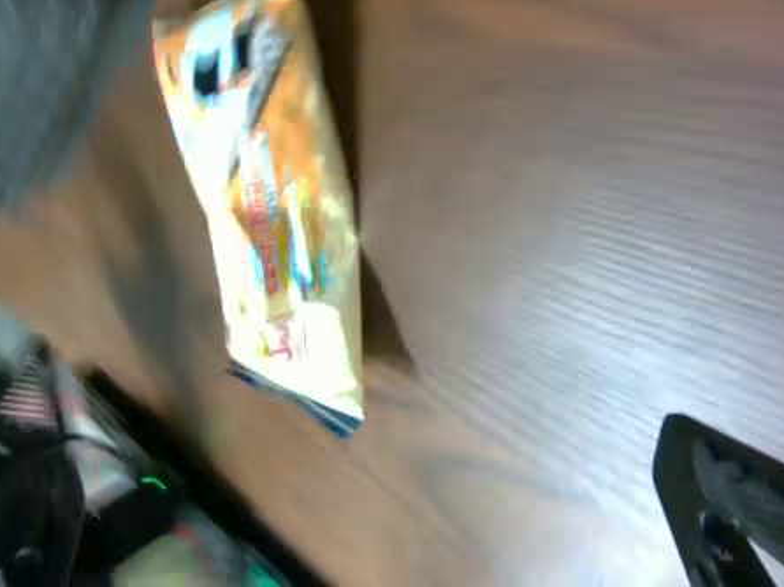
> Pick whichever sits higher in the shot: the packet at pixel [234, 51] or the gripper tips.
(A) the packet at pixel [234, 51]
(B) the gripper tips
(A)
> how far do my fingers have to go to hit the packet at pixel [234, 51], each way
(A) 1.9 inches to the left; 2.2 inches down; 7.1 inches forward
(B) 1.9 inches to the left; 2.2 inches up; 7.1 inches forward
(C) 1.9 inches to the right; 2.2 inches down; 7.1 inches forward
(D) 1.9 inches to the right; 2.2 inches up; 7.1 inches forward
(B)
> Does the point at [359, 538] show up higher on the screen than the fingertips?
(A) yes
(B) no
(B)
